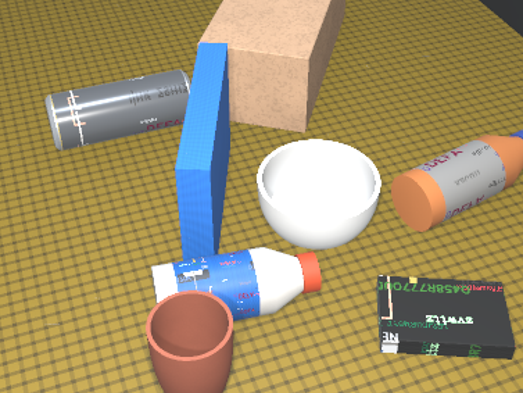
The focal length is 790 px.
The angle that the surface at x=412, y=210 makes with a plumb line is 0 degrees.
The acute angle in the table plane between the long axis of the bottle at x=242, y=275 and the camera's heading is 76 degrees.
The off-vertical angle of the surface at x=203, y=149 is 90 degrees.
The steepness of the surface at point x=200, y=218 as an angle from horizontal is 90 degrees.
